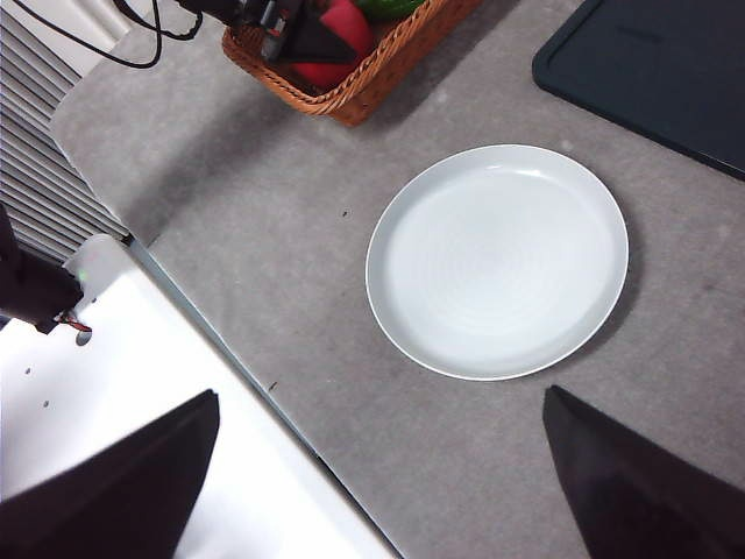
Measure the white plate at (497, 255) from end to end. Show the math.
Physical size: about 18.5 cm
Endpoints: (367, 262), (626, 262)
Apparent size = 626 - 367 = 259 px
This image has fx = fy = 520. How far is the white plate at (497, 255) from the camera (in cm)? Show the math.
Depth = focal length * physical size / apparent size = 520 * 18.5 / 259 = 37.1 cm
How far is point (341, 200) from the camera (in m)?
0.470
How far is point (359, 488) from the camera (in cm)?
36.2
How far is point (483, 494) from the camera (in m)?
0.333
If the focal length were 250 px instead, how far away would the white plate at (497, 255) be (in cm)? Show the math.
Depth = focal length * physical size / apparent size = 250 * 18.5 / 259 = 17.9 cm
